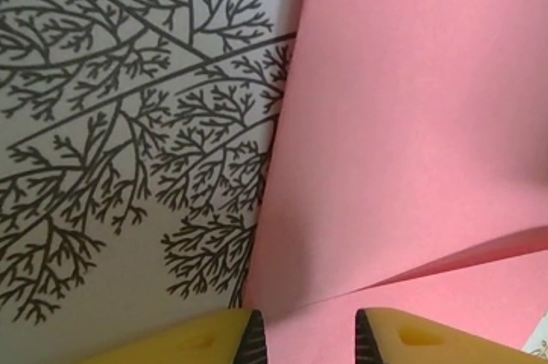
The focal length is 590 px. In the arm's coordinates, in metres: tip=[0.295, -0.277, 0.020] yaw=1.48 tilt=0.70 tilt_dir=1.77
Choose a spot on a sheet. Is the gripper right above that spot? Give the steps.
Sheet: at (459, 26)
Spot straight below the gripper: (291, 321)
Error right in the picture ≈ 0.037 m
Error up in the picture ≈ 0.045 m
Picture right, in the arm's axes = (cos(yaw), sin(yaw)) = (cos(1.48), sin(1.48)) = (0.091, 0.996)
Picture up, in the arm's axes = (-sin(yaw), cos(yaw)) = (-0.996, 0.091)
Move = error right · picture right + error up · picture up = 0.037 · (0.091, 0.996) + 0.045 · (-0.996, 0.091) = (-0.041, 0.041) m
New position = tip + move = (0.295, -0.277) + (-0.041, 0.041) = (0.254, -0.236) m
Length of the move = √((-0.041)² + 0.041²) = 0.058 m
Lined up (within 0.02 m)? 0.058 ≥ 0.02, so no
